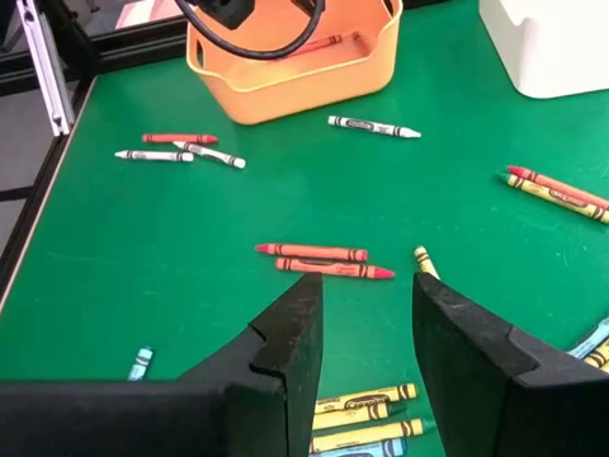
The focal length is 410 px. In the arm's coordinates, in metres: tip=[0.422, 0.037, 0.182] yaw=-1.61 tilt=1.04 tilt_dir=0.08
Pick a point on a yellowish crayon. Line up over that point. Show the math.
Yellowish crayon: pixel (405, 429)
Spot straight below the gripper: (412, 432)
Offset right in the image ≈ -0.003 m
Offset up in the image ≈ 0.002 m
Image right, in the arm's axes = (cos(yaw), sin(yaw)) = (cos(-1.61), sin(-1.61)) = (-0.039, -0.999)
Image up, in the arm's axes = (-sin(yaw), cos(yaw)) = (0.999, -0.039)
Move = offset right × image right + offset up × image up = -0.003 × (-0.039, -0.999) + 0.002 × (0.999, -0.039) = (0.002, 0.003) m
New position = tip + move = (0.422, 0.037) + (0.002, 0.003) = (0.424, 0.040) m
Distance to move = √(0.002² + 0.003²) = 0.004 m
Lined up before moving (within 0.02 m)? 0.004 < 0.02, so yes
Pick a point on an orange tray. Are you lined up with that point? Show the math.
Orange tray: pixel (340, 67)
Spot straight below the gripper: (412, 432)
Offset right in the image ≈ -0.031 m
Offset up in the image ≈ 0.299 m
Image right, in the arm's axes = (cos(yaw), sin(yaw)) = (cos(-1.61), sin(-1.61)) = (-0.039, -0.999)
Image up, in the arm's axes = (-sin(yaw), cos(yaw)) = (0.999, -0.039)
Move = offset right × image right + offset up × image up = -0.031 × (-0.039, -0.999) + 0.299 × (0.999, -0.039) = (0.300, 0.019) m
New position = tip + move = (0.422, 0.037) + (0.300, 0.019) = (0.722, 0.056) m
Distance to move = √(0.300² + 0.019²) = 0.301 m
Lined up (within 0.02 m)? 0.301 ≥ 0.02, so no
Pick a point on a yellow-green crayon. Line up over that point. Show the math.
Yellow-green crayon: pixel (565, 201)
Spot straight below the gripper: (412, 432)
Offset right in the image ≈ 0.133 m
Offset up in the image ≈ 0.154 m
Image right, in the arm's axes = (cos(yaw), sin(yaw)) = (cos(-1.61), sin(-1.61)) = (-0.039, -0.999)
Image up, in the arm's axes = (-sin(yaw), cos(yaw)) = (0.999, -0.039)
Move = offset right × image right + offset up × image up = 0.133 × (-0.039, -0.999) + 0.154 × (0.999, -0.039) = (0.149, -0.139) m
New position = tip + move = (0.422, 0.037) + (0.149, -0.139) = (0.571, -0.102) m
Distance to move = √(0.149² + (-0.139)²) = 0.204 m
Lined up before moving (within 0.02 m)? 0.204 ≥ 0.02, so no
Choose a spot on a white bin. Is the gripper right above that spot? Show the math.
White bin: pixel (580, 46)
Spot straight below the gripper: (412, 432)
Offset right in the image ≈ 0.170 m
Offset up in the image ≈ 0.272 m
Image right, in the arm's axes = (cos(yaw), sin(yaw)) = (cos(-1.61), sin(-1.61)) = (-0.039, -0.999)
Image up, in the arm's axes = (-sin(yaw), cos(yaw)) = (0.999, -0.039)
Move = offset right × image right + offset up × image up = 0.170 × (-0.039, -0.999) + 0.272 × (0.999, -0.039) = (0.265, -0.180) m
New position = tip + move = (0.422, 0.037) + (0.265, -0.180) = (0.687, -0.143) m
Distance to move = √(0.265² + (-0.180)²) = 0.320 m
Lined up (within 0.02 m)? 0.320 ≥ 0.02, so no
